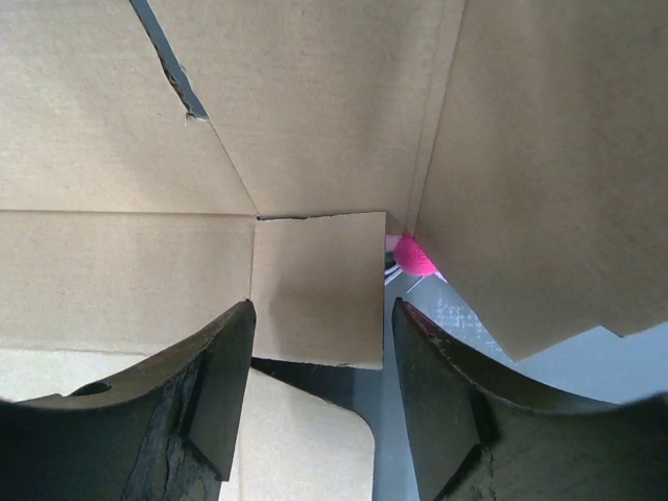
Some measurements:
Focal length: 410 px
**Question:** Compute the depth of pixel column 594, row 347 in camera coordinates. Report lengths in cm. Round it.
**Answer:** Close to 16 cm.

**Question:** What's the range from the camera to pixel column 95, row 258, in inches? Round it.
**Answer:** Maybe 7 in.

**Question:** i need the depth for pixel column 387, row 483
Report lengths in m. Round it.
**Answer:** About 0.18 m.

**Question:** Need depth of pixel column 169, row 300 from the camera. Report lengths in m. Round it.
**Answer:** Around 0.17 m.

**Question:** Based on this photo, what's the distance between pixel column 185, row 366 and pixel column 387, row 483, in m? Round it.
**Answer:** roughly 0.13 m

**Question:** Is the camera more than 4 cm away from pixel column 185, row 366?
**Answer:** yes

